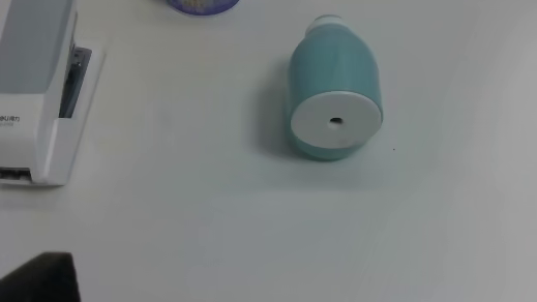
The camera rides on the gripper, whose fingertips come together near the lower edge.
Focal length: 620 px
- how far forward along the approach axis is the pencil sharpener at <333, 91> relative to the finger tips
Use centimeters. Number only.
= 25.6
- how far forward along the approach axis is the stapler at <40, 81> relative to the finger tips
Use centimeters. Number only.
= 27.6
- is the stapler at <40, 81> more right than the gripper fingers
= no
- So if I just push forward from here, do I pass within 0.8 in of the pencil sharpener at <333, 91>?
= no
